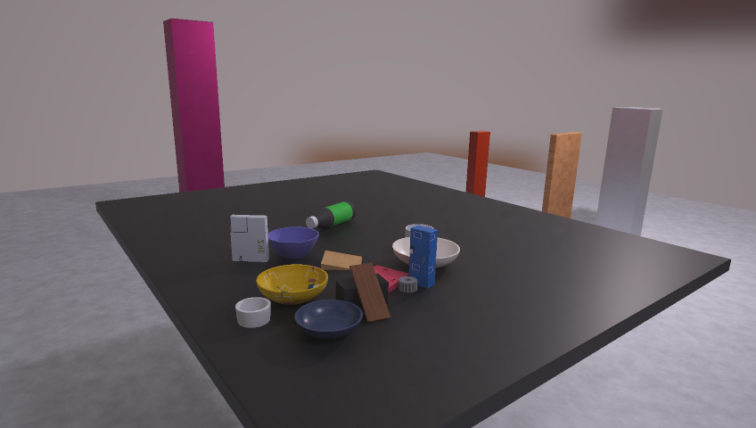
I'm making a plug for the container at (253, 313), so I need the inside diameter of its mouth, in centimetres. 4.5
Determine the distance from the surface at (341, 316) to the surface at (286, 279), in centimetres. 16.3
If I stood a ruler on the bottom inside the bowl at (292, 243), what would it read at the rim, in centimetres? 4.0
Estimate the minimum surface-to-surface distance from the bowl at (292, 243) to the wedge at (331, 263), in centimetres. 2.7
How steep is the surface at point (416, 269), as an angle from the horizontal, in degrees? 90
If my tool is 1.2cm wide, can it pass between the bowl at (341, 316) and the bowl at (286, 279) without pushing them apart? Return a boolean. true
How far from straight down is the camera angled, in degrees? 74
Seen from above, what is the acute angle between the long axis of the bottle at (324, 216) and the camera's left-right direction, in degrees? 55
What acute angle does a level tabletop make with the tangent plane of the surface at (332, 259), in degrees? 9
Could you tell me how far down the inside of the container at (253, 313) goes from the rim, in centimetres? 2.1
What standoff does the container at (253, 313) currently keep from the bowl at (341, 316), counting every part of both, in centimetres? 4.8
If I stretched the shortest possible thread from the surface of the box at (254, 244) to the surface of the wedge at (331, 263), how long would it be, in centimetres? 11.8
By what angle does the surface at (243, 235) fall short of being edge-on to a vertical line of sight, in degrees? 0
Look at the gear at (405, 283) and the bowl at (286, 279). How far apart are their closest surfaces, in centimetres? 13.2
